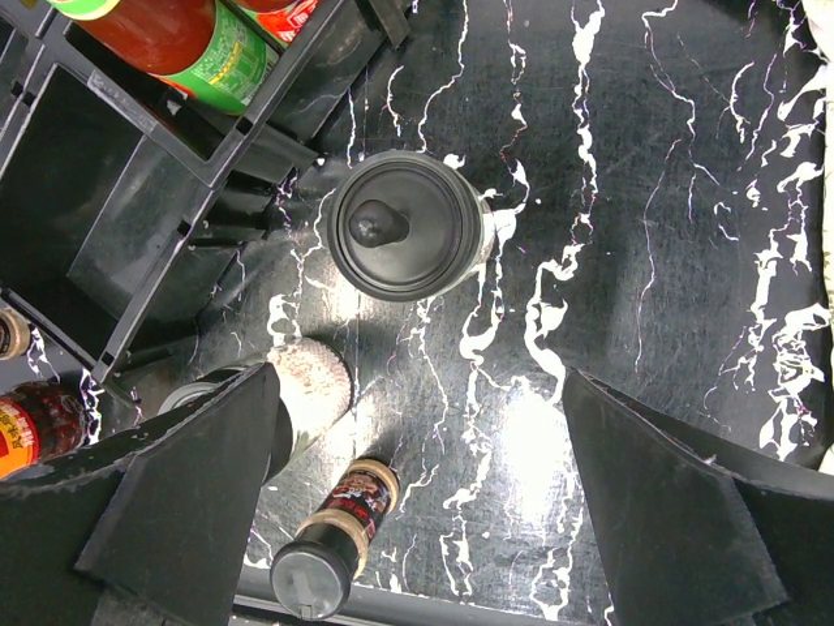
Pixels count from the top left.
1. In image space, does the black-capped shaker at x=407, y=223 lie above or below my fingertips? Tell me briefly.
The black-capped shaker at x=407, y=223 appears above the fingertips in the image.
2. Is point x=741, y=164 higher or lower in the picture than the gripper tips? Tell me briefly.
Point x=741, y=164 is higher in the picture.
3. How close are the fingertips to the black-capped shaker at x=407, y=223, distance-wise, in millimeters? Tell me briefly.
From the end effector fingertips to the black-capped shaker at x=407, y=223 it is 75 millimeters.
